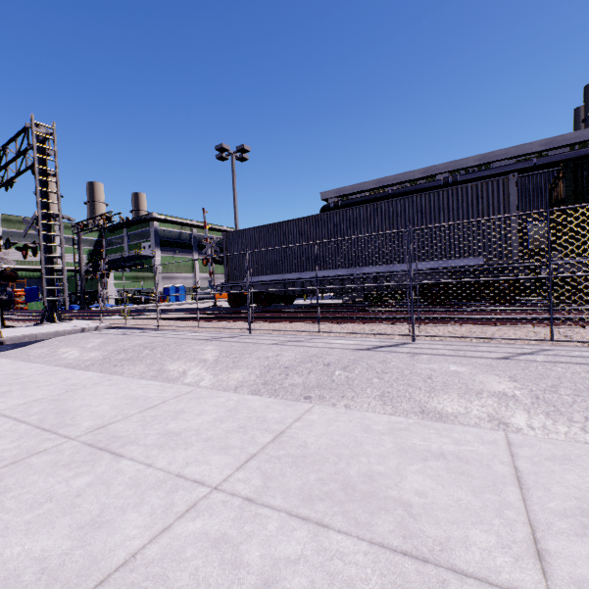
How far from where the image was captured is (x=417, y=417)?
333cm

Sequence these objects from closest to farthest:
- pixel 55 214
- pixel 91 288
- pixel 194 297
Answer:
pixel 55 214 < pixel 91 288 < pixel 194 297

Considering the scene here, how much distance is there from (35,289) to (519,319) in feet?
160

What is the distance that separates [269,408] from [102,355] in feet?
21.5

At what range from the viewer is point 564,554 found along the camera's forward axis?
1.13 meters

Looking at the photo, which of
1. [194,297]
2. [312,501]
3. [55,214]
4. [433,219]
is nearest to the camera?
[312,501]

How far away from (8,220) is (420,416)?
65670 mm

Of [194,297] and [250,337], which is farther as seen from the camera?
[194,297]

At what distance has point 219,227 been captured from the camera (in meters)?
62.2

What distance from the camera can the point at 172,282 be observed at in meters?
54.7

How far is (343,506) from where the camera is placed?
56.3 inches

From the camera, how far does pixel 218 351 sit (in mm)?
6212

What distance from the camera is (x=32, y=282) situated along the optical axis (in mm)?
50783

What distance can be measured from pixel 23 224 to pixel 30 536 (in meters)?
65.8

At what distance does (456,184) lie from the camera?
24.8 m

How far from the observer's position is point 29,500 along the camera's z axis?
1.57 metres

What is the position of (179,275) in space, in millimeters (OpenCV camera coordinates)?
(-20559, -3310, 55978)

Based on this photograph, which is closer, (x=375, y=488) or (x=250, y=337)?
(x=375, y=488)

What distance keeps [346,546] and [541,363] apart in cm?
431

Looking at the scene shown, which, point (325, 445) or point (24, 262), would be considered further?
point (24, 262)

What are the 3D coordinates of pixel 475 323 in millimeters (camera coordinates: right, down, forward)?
(3794, 619, 6606)

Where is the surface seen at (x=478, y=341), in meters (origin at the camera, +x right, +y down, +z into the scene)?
(3.28, 0.84, 5.62)

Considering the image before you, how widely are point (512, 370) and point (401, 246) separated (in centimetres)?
798
